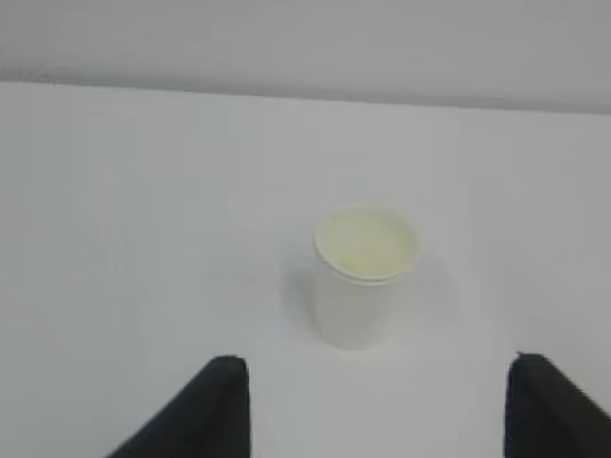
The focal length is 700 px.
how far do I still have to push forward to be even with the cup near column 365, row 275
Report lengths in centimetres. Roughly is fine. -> 34
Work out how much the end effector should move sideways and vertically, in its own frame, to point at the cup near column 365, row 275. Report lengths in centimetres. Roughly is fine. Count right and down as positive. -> (-1, 13)
